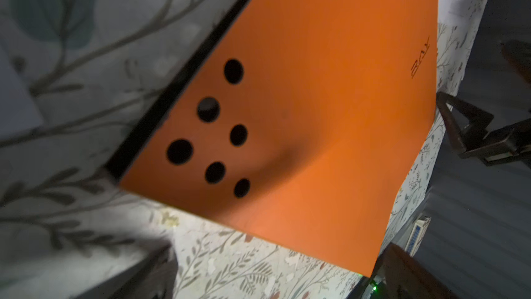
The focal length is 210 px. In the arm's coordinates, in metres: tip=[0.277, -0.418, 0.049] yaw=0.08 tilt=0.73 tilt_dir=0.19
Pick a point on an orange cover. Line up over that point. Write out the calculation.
Orange cover: at (324, 54)
Where the gripper would land: (252, 231)
Offset right in the image ~ 0.050 m
Offset up in the image ~ 0.078 m
Image right, in the arm's axes = (cos(yaw), sin(yaw)) = (cos(0.08), sin(0.08)) = (0.997, 0.080)
Image up, in the arm's axes = (-sin(yaw), cos(yaw)) = (-0.080, 0.997)
Move = offset right * image right + offset up * image up = 0.050 * (0.997, 0.080) + 0.078 * (-0.080, 0.997) = (0.044, 0.082) m
New position = tip + move = (0.277, -0.418) + (0.044, 0.082) = (0.321, -0.336) m
Distance to move = sqrt(0.044**2 + 0.082**2) = 0.093 m
Lined up already (within 0.02 m)? 0.093 >= 0.02, so no
